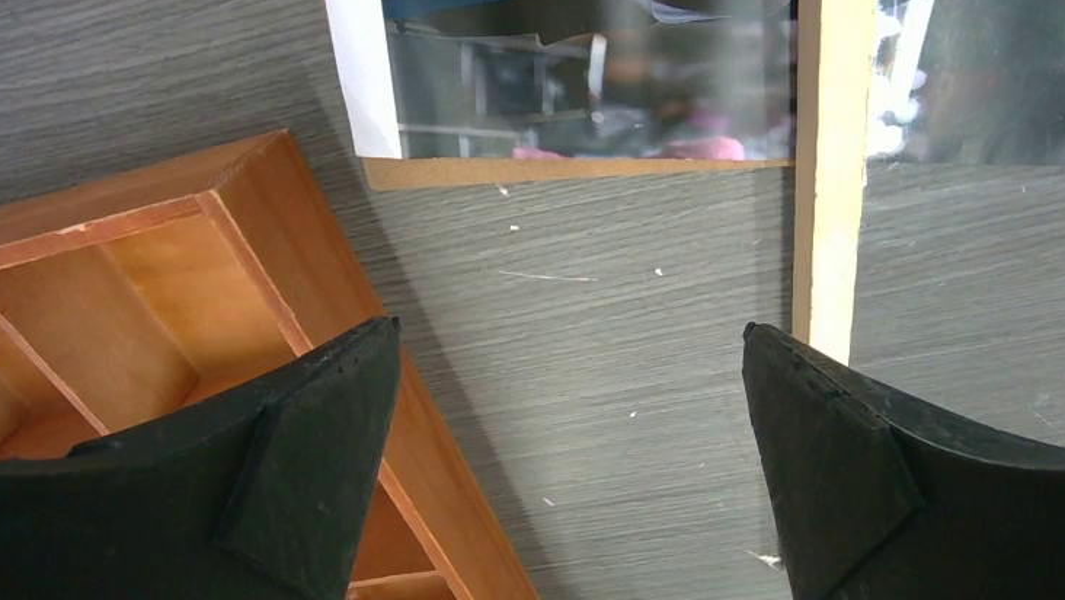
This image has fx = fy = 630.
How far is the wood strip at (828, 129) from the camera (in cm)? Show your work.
True size ≈ 2.0 cm
Opposite edges: (797, 127), (865, 132)
Size in pixels = sqrt((865 - 797)^2 + (132 - 127)^2) = 68 px
Distance from the camera = focal length * true size / size in pixels = 630 * 2.0 / 68 = 18.5 cm
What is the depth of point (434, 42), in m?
0.188
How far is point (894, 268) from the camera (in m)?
0.233
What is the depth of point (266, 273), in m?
0.179
